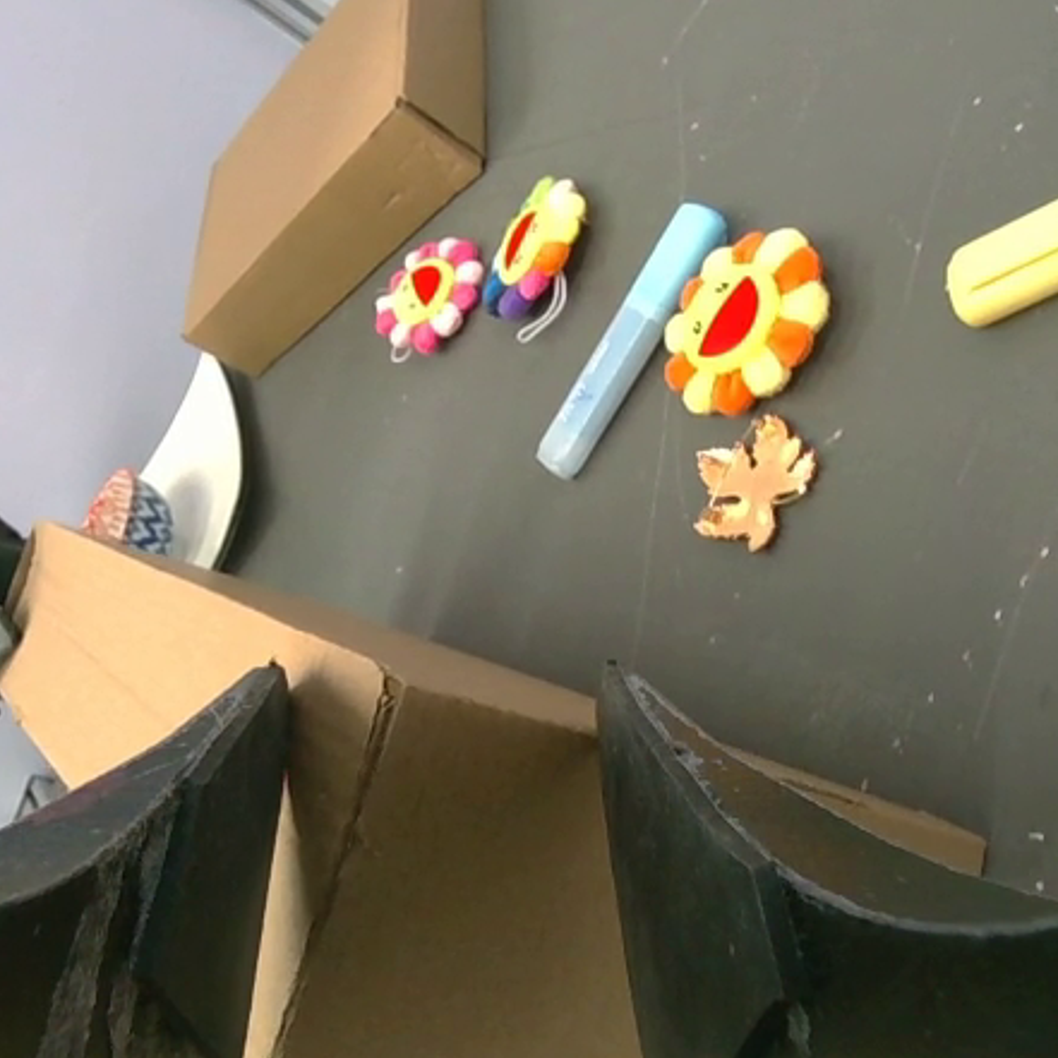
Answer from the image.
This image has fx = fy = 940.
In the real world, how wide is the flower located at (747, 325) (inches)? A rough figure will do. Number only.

3

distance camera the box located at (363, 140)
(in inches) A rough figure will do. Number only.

20

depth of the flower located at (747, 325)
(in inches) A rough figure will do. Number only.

13

